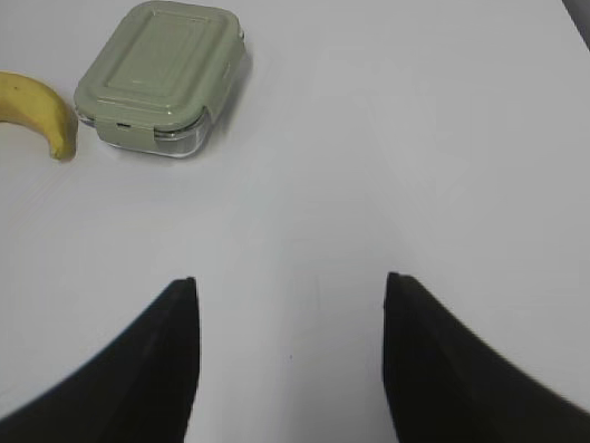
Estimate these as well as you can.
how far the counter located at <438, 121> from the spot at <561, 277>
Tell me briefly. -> Roughly 15.9 centimetres.
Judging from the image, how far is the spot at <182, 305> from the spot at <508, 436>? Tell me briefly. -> ~6.0 centimetres
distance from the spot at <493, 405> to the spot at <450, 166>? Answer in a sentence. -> I get 37.4 centimetres.
